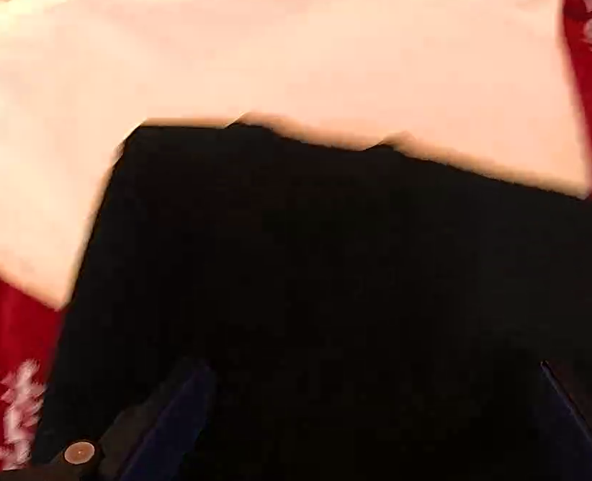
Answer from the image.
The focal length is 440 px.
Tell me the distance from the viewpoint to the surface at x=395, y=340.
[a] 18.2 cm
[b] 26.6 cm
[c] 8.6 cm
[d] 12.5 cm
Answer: [d] 12.5 cm
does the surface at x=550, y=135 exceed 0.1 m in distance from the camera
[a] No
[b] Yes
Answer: [b] Yes
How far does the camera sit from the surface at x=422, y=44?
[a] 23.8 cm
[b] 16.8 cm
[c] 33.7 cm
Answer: [a] 23.8 cm
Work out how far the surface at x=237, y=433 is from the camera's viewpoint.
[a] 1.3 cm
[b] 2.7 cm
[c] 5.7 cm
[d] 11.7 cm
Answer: [d] 11.7 cm
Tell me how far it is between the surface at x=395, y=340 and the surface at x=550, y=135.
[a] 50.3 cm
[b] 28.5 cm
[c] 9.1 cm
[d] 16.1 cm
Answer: [d] 16.1 cm
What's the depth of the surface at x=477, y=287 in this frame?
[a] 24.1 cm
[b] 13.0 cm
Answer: [b] 13.0 cm
